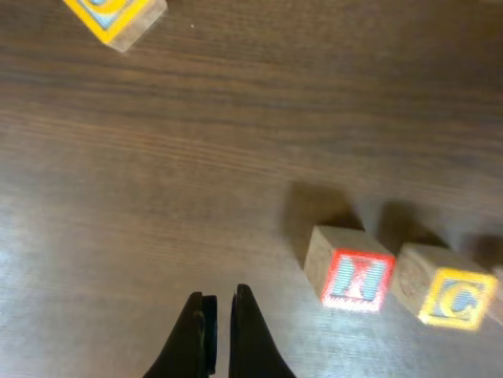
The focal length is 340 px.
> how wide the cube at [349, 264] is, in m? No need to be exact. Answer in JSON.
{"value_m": 0.04}
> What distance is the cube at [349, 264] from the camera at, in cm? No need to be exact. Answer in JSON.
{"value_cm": 16}
